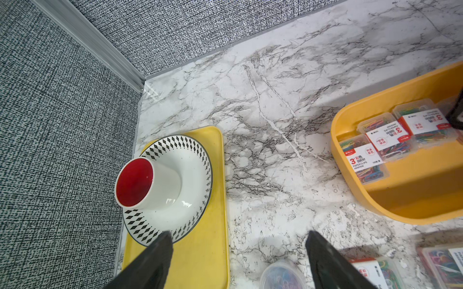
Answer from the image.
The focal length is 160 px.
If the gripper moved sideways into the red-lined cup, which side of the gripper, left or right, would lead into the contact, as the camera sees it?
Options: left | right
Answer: left
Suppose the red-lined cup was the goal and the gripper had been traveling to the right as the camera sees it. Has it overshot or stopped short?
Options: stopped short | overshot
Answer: overshot
